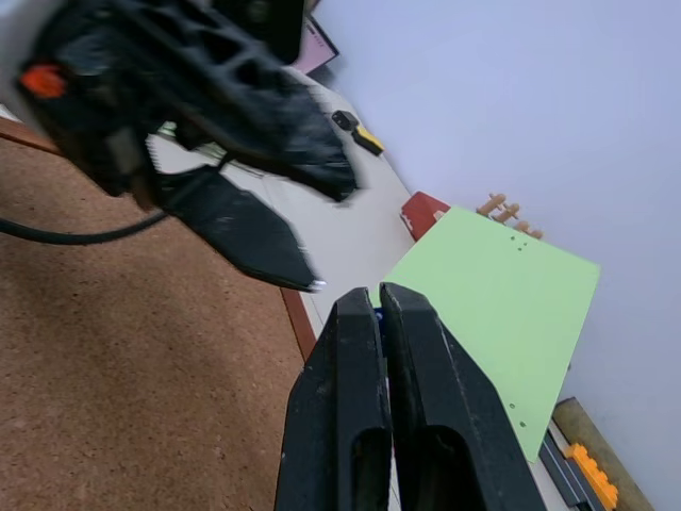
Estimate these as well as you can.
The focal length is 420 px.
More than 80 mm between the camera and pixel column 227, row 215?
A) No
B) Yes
B)
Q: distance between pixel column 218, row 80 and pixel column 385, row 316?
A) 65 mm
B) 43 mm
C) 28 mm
A)
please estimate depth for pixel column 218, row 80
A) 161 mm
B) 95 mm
B)
